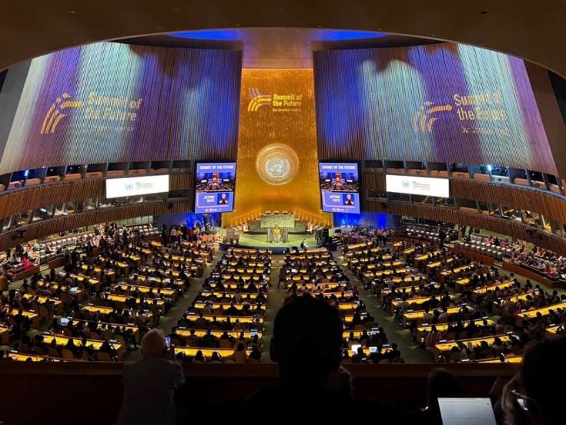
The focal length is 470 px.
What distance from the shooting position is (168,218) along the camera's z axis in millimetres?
29690

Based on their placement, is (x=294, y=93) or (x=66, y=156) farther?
(x=294, y=93)

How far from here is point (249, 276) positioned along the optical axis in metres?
20.1

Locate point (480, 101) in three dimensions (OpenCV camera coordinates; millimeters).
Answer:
(7345, -4117, 17589)

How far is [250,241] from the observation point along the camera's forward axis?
28.5 metres

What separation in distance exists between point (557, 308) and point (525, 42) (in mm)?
9905

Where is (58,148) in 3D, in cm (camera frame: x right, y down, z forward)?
(-844, -241, 1782)

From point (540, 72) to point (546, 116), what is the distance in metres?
1.16

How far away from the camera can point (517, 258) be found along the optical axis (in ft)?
71.8

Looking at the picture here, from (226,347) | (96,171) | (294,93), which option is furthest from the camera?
(294,93)

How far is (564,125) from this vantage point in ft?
36.5

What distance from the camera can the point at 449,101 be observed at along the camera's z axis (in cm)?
1969

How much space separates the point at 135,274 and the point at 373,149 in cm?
1317

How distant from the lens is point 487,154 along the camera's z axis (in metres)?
18.2

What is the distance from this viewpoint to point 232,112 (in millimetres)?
24974

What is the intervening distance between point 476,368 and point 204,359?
8.25 m

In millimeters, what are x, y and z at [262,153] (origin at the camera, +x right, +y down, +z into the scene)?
(-1321, -3709, 30025)

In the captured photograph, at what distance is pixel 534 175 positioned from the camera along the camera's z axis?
56.0 feet

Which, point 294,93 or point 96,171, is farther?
point 294,93

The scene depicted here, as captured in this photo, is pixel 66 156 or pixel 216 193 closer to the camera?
pixel 66 156

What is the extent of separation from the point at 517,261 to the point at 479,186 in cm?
454

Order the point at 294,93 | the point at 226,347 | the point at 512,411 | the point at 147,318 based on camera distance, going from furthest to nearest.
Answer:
the point at 294,93 > the point at 147,318 > the point at 226,347 > the point at 512,411

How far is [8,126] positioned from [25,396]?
35.4 ft
